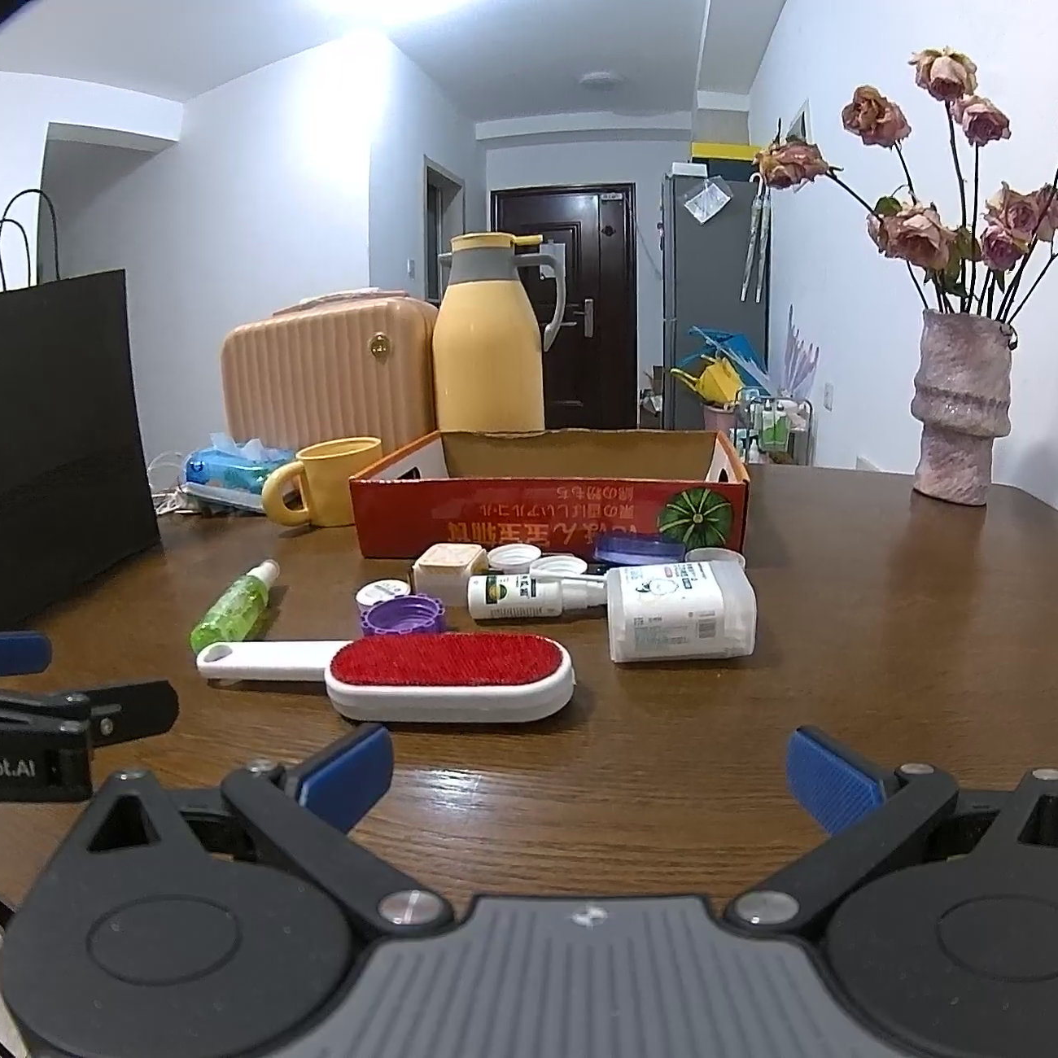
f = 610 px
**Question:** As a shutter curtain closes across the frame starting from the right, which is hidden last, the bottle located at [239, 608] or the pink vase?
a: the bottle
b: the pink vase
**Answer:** a

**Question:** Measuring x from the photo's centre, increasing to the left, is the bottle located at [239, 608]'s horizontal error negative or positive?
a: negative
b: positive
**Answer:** b

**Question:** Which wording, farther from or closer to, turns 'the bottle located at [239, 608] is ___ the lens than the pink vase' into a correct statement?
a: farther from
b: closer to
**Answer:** b

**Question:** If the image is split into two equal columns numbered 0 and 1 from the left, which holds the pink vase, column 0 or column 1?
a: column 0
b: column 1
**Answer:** b

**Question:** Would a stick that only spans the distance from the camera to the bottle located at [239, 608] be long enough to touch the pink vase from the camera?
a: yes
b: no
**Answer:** b

